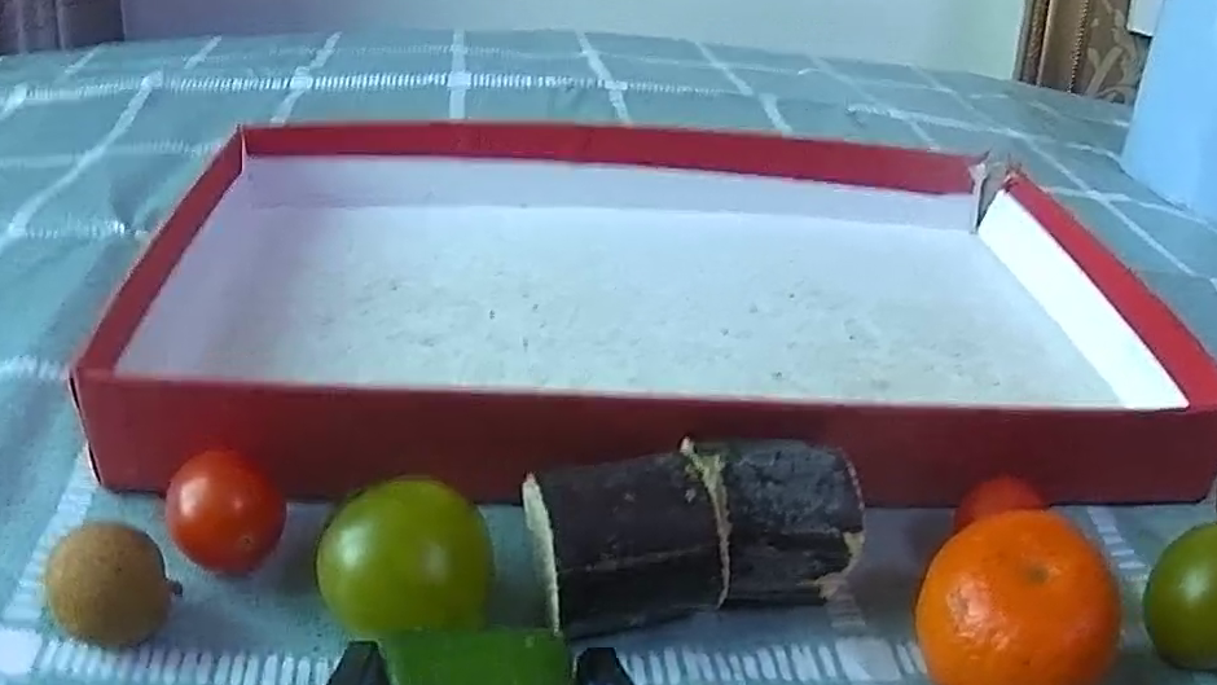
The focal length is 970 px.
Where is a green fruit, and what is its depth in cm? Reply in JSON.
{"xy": [1213, 579], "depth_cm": 16.3}
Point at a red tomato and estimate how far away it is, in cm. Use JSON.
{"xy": [228, 514], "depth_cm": 19.9}
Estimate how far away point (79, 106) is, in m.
0.503
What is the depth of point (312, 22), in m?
1.230
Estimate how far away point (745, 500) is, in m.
0.188
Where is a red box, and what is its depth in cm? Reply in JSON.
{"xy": [465, 303], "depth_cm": 30.9}
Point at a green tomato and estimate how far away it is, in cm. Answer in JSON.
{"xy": [408, 549], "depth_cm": 17.9}
